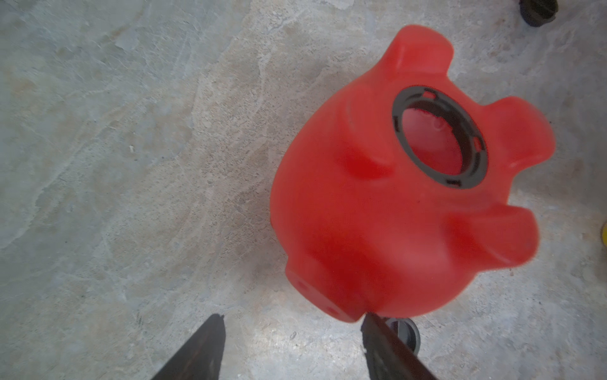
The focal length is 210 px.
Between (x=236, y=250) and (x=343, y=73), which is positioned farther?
(x=343, y=73)

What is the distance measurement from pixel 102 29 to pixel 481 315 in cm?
35.9

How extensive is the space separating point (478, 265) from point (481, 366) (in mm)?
159

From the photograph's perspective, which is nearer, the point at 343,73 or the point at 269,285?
the point at 269,285

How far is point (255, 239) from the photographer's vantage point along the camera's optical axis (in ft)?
0.514

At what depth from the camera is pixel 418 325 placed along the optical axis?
0.164 meters

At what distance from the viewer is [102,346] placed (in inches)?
5.46

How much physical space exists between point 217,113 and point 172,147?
4.0 cm

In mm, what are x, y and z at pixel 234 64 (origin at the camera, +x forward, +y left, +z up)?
(166, 47, 99)

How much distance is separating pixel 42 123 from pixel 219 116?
0.118m

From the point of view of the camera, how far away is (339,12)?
18.1 centimetres

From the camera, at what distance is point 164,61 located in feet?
0.522

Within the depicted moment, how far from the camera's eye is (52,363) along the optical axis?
0.135 m

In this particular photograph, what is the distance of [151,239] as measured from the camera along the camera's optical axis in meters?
0.148

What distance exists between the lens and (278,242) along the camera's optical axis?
158 millimetres

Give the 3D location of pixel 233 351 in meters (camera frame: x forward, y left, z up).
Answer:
(0.147, 0.042, -0.099)

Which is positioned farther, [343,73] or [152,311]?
[343,73]
